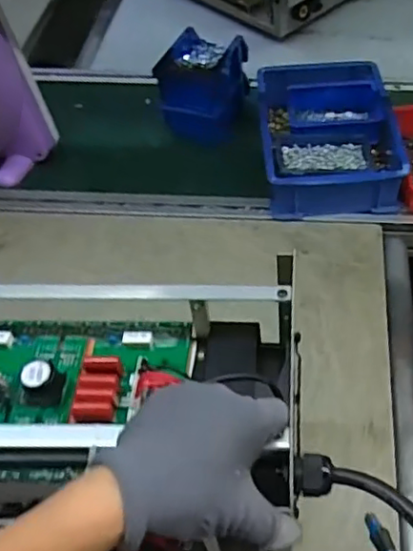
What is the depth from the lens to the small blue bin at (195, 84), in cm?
101.2
